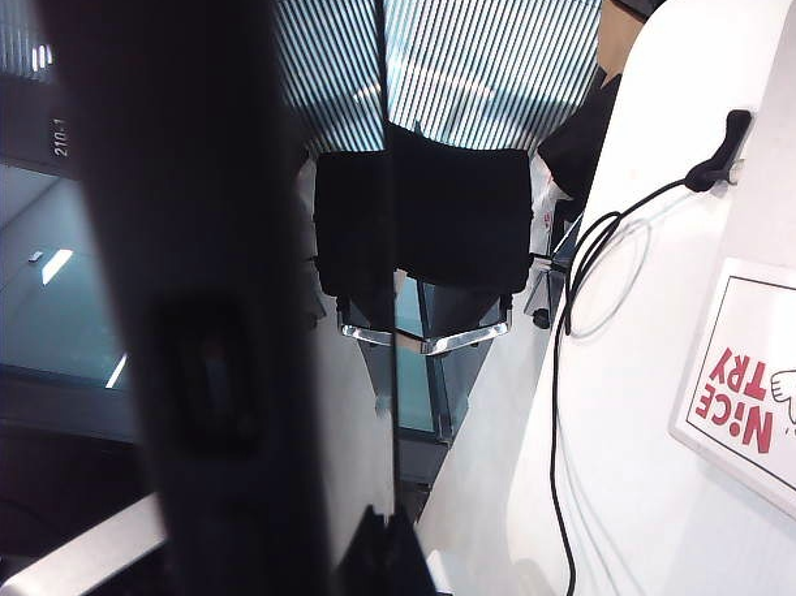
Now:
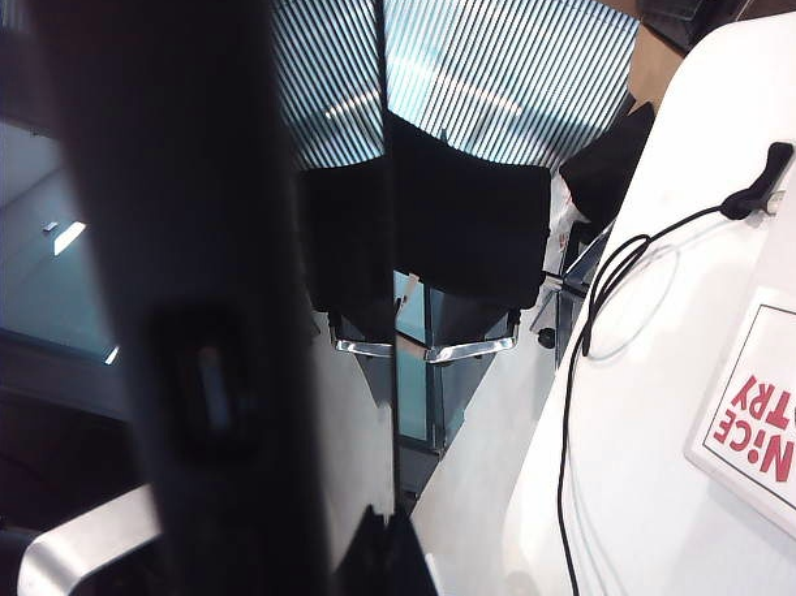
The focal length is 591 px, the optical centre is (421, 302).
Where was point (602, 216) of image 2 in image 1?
[585, 192]
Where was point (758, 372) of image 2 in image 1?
[733, 344]
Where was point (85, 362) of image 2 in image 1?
[86, 388]
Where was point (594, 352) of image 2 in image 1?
[577, 330]
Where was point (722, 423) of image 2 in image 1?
[702, 398]
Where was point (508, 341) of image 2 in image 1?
[502, 326]
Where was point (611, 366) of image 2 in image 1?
[593, 343]
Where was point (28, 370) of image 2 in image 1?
[28, 402]
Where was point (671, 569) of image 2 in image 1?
[668, 546]
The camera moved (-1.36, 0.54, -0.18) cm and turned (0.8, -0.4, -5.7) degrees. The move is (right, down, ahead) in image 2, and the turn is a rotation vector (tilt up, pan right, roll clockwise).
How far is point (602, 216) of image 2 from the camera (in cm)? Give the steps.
Same point in image 1: (585, 192)
Lens distortion: small
Without the rotation = (585, 192) rotated by (-0.8, 0.4, 5.7) degrees = (599, 217)
Shift in x = 599 − 602 = -3 px, too small to triangulate
Depth by eye ≈ 190.3 cm
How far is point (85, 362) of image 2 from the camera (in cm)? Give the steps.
Same point in image 1: (86, 388)
Lens distortion: small
Without the rotation = (86, 388) rotated by (-0.8, 0.4, 5.7) degrees = (84, 363)
Shift in x = 84 − 85 = -1 px, too small to triangulate
Depth by eye ≈ 296.3 cm
